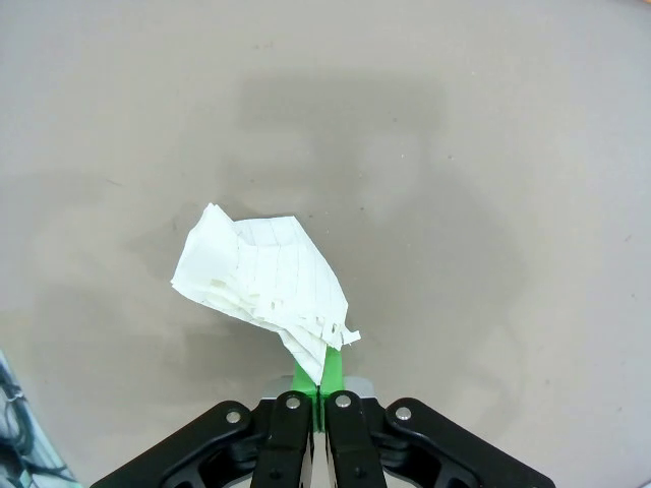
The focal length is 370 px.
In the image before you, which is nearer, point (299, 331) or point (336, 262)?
point (299, 331)

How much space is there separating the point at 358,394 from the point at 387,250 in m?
0.062

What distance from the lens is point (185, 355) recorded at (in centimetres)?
16.1

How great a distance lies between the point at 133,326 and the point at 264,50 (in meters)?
0.136

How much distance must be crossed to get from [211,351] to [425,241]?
10.6 centimetres

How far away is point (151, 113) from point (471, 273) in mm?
151

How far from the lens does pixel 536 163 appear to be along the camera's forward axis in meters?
0.138

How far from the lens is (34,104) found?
13.0cm

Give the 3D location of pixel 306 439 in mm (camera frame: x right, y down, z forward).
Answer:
(-5, 47, 85)

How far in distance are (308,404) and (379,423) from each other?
0.067 ft

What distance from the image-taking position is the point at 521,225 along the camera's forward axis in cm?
14.5

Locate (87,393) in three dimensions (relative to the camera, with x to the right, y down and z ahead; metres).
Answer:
(-0.136, 0.081, 0.169)

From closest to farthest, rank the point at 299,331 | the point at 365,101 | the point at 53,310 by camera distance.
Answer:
1. the point at 299,331
2. the point at 365,101
3. the point at 53,310

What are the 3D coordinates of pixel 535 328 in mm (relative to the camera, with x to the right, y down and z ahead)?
(102, 37, 157)

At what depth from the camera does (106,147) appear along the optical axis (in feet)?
0.449

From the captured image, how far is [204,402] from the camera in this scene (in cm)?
16.7

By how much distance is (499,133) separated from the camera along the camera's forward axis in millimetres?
135

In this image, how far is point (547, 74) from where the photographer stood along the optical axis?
0.128m

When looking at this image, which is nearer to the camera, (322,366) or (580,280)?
(322,366)

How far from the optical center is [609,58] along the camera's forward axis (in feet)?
0.405

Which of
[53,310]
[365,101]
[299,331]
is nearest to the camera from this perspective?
[299,331]

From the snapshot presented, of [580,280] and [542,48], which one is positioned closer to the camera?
[542,48]
